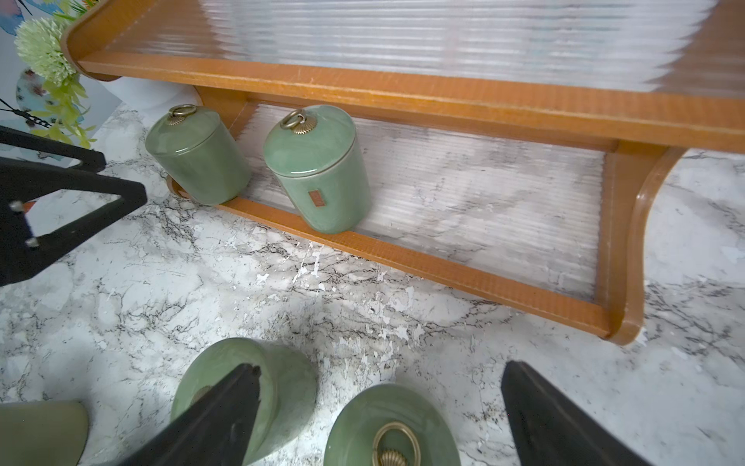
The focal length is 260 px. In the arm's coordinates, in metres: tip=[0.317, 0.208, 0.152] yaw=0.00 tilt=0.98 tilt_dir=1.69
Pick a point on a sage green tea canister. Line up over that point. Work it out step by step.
Sage green tea canister: at (311, 148)
Going straight down, the gripper lands at: (412, 385)
Gap right in the image ≈ -0.059 m
Gap up in the image ≈ 0.147 m
Image right, in the arm's axes = (cos(yaw), sin(yaw)) = (cos(0.00), sin(0.00)) = (1.000, 0.000)
Image up, in the arm's axes = (-sin(yaw), cos(yaw)) = (0.000, 1.000)
Move = gap right * image right + gap up * image up = -0.059 * (1.000, 0.000) + 0.147 * (0.000, 1.000) = (-0.059, 0.147) m
Target = tip + move = (0.317, 0.208) + (-0.059, 0.147) = (0.258, 0.355) m
Length of the move = sqrt((-0.059)^2 + 0.147^2) = 0.158 m
Already lined up (within 0.02 m)? 0.158 >= 0.02, so no
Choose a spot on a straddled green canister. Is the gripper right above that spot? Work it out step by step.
Straddled green canister: at (189, 143)
Going straight down, the gripper lands at: (412, 385)
Gap right in the image ≈ -0.190 m
Gap up in the image ≈ 0.185 m
Image right, in the arm's axes = (cos(yaw), sin(yaw)) = (cos(0.00), sin(0.00)) = (1.000, 0.000)
Image up, in the arm's axes = (-sin(yaw), cos(yaw)) = (0.000, 1.000)
Move = gap right * image right + gap up * image up = -0.190 * (1.000, 0.000) + 0.185 * (0.000, 1.000) = (-0.190, 0.185) m
Target = tip + move = (0.317, 0.208) + (-0.190, 0.185) = (0.127, 0.393) m
Length of the move = sqrt((-0.190)^2 + 0.185^2) = 0.265 m
Lined up (within 0.02 m)? 0.265 >= 0.02, so no
